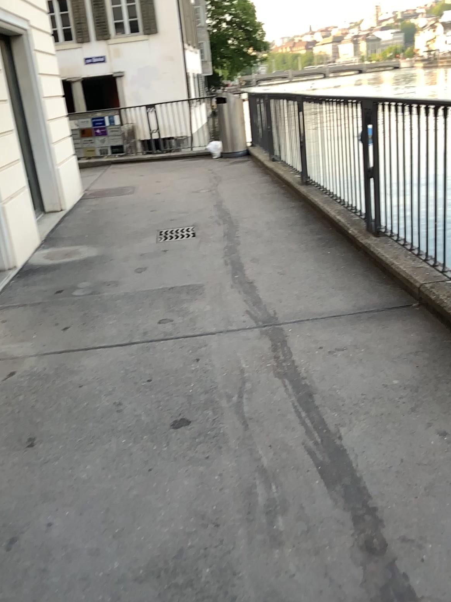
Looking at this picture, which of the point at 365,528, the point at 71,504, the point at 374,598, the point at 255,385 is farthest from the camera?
the point at 255,385

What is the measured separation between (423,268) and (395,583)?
2245mm

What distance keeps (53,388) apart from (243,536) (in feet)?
4.85

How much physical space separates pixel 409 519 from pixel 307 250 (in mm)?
3092

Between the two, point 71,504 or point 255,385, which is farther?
point 255,385

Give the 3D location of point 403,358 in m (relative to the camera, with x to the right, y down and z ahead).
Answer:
(0.86, 0.28, 3.01)

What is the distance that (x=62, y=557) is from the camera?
1.99 metres

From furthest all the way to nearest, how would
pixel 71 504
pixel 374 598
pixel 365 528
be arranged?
1. pixel 71 504
2. pixel 365 528
3. pixel 374 598

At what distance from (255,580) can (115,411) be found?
1.20m

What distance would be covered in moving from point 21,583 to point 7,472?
629 mm

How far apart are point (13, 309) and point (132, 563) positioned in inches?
108

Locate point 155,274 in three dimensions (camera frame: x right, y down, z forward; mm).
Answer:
(-534, -207, 4748)

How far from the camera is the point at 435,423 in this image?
97.4 inches

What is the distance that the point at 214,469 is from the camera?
234cm

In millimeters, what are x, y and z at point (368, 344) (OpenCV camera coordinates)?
(734, 220, 3199)

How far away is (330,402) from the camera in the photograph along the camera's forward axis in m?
2.70

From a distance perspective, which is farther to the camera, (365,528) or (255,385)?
(255,385)

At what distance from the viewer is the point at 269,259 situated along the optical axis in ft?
15.6

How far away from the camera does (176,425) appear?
8.74 ft

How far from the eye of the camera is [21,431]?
2.74 meters

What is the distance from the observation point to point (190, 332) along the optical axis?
11.9 ft

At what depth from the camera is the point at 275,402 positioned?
2762 mm
